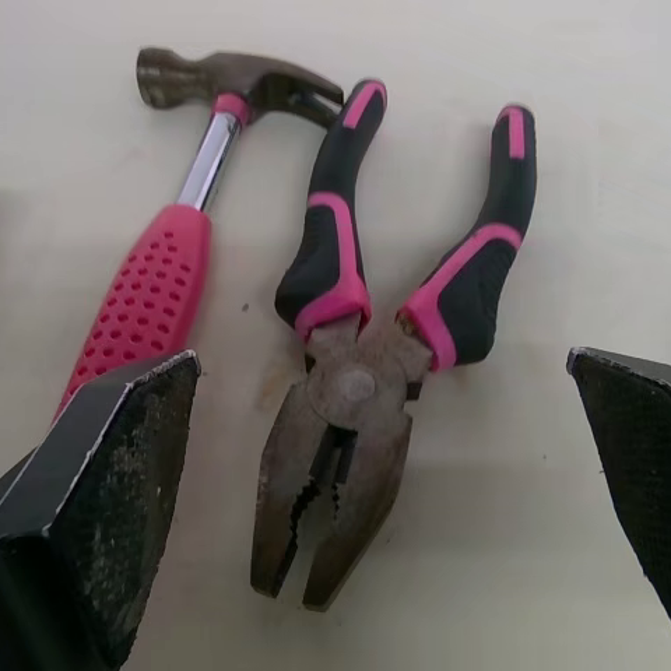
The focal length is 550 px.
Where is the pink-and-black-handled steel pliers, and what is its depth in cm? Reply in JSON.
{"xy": [340, 434], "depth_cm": 11.5}
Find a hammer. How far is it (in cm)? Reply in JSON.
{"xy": [148, 311], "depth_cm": 13.1}
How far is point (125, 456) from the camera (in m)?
0.068
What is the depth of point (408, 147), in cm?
18.1
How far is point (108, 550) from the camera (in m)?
0.063
